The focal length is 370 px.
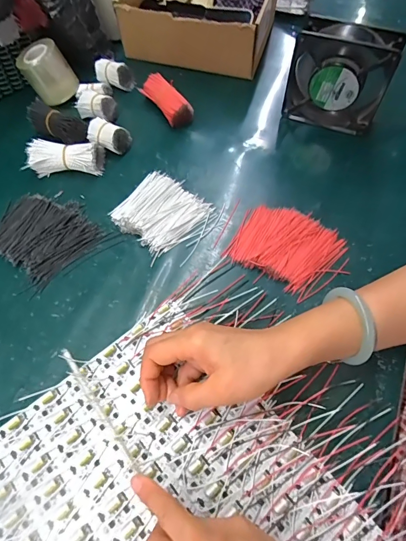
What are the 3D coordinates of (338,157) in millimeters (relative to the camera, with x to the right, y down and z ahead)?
(190, -159, 529)

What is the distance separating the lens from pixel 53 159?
0.47 metres

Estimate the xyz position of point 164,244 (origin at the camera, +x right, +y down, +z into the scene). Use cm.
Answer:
(-4.5, -3.0, 43.0)

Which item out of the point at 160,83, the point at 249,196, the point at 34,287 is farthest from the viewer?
the point at 160,83

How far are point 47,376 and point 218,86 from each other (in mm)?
472

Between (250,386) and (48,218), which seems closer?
(250,386)

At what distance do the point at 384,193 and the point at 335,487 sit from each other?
0.34 m

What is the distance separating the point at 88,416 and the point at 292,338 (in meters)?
0.20

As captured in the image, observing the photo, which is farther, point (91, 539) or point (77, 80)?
point (77, 80)

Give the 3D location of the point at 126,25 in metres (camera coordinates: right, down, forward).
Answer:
(-0.114, -0.361, 0.543)

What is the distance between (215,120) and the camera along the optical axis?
1.744 ft

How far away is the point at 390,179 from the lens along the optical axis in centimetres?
48.3

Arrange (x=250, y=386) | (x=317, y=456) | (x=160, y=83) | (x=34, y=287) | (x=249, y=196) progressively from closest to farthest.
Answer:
(x=250, y=386) → (x=317, y=456) → (x=34, y=287) → (x=249, y=196) → (x=160, y=83)

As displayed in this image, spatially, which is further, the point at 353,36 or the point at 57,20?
the point at 57,20

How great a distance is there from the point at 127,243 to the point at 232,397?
22.6 centimetres

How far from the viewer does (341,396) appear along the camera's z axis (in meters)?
0.34

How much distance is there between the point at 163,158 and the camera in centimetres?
50.2

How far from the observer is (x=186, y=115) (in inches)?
20.20

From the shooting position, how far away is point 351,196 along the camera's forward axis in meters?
0.47

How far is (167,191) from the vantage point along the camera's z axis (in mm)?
459

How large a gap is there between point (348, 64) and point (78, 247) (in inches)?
15.14

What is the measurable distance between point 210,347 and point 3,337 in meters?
0.23

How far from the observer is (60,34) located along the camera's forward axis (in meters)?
0.53
